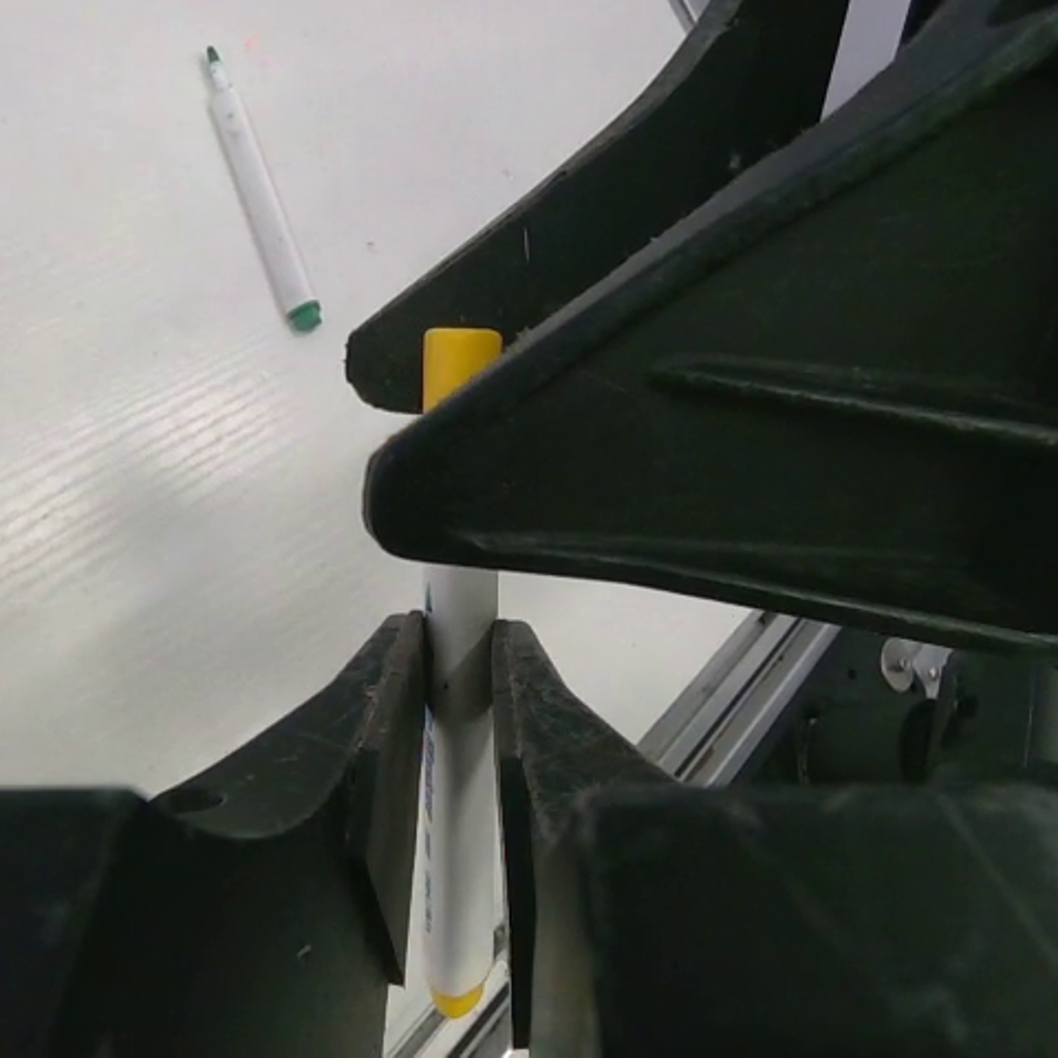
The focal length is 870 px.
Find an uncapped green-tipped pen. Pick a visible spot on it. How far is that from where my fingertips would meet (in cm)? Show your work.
Where the fingertips would meet: at (459, 635), depth ≈ 14.9 cm
Uncapped green-tipped pen: at (263, 195), depth ≈ 32.0 cm
Forward = object depth − fingertip depth = 32.0 − 14.9 = 17.1 cm
Right of the fingertips ≈ -8.0 cm
Down from the fingertips ≈ -14.5 cm
Straight-line distance = √(forward² + right² + down²) = √(17.1² + (-8.0)² + (-14.5)²) = 23.8 cm
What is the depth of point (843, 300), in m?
0.089
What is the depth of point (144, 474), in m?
0.281
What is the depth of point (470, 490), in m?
0.094
